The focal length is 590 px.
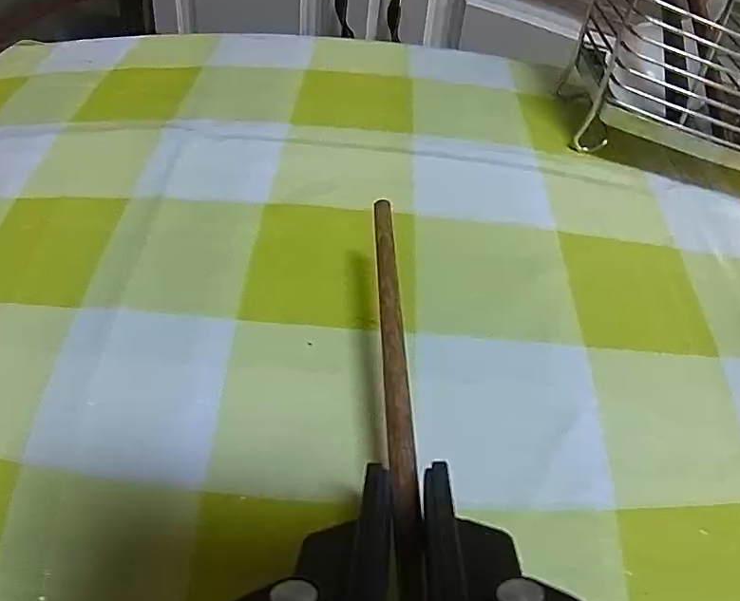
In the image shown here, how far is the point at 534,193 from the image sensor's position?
240 millimetres

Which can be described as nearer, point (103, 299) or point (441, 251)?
point (103, 299)

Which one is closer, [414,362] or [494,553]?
[494,553]

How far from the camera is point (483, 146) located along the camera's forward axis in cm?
26.0

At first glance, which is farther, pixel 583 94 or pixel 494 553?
pixel 583 94

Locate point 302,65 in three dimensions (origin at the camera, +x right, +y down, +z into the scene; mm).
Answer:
(-38, -129, 302)

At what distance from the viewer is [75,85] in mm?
284

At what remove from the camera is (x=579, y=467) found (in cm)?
15.6

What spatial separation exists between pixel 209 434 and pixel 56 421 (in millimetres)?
49

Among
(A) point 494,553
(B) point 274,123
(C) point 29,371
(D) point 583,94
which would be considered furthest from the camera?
(D) point 583,94

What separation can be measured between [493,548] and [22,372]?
0.502 ft

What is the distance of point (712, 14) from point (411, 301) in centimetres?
19.0

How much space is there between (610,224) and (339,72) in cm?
16.2

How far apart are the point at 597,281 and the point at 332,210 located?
0.10 meters

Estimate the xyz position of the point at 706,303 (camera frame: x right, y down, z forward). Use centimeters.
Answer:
(13.3, -0.1, 20.5)

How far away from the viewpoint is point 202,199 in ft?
0.72

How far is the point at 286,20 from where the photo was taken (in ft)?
2.18

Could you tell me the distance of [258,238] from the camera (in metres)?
0.21

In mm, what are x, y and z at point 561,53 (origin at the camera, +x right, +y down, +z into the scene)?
(184, -246, 519)

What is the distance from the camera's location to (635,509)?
5.81 inches

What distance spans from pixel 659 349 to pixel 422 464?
98mm

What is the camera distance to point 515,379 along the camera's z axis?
0.17 metres

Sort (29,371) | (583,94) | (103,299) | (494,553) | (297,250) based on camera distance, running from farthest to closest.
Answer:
(583,94)
(297,250)
(103,299)
(29,371)
(494,553)
